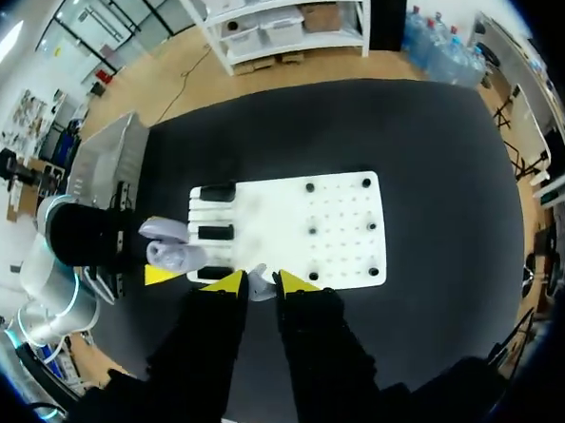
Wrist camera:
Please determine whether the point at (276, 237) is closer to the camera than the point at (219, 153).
Yes
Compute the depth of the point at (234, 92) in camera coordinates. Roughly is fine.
135 cm
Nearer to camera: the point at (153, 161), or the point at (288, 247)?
The point at (288, 247)
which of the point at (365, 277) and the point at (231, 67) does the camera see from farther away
The point at (231, 67)
